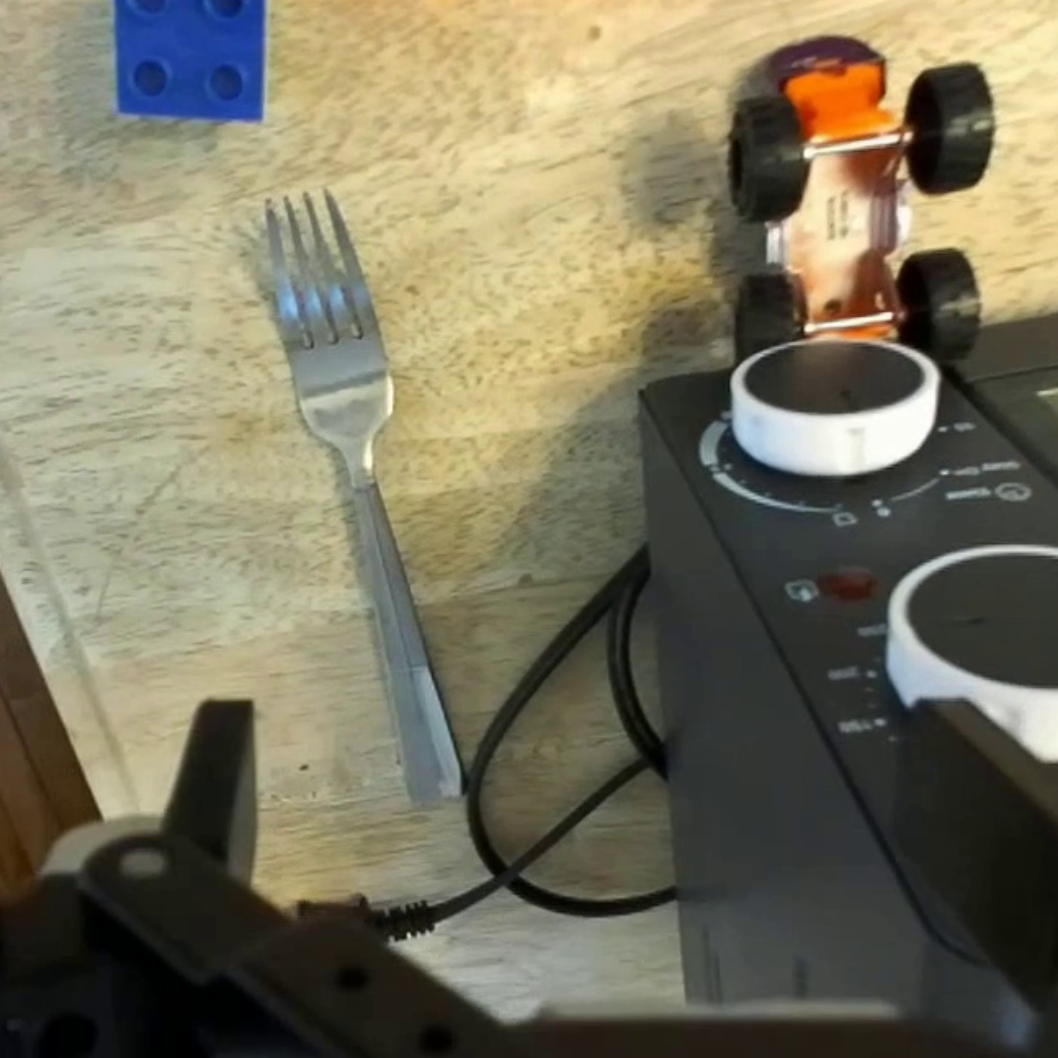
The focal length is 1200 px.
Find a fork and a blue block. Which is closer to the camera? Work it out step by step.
Fork: pixel (321, 288), depth ≈ 31.9 cm
Blue block: pixel (161, 67), depth ≈ 25.6 cm
Compare the depths: 25.6 < 31.9
Closer to the camera: blue block
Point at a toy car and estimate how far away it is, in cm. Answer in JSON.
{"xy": [823, 144], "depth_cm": 27.3}
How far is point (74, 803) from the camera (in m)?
1.56
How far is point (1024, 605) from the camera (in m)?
0.20
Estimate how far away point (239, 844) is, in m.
0.14
